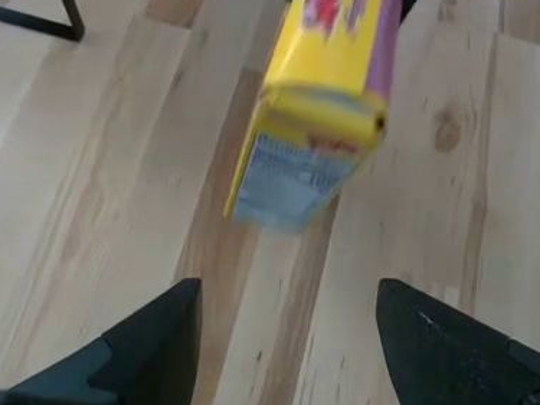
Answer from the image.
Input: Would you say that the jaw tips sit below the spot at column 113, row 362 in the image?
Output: no
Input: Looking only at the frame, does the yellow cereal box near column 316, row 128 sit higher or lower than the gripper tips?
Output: higher
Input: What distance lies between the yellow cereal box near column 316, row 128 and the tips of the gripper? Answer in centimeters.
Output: 5.7 cm
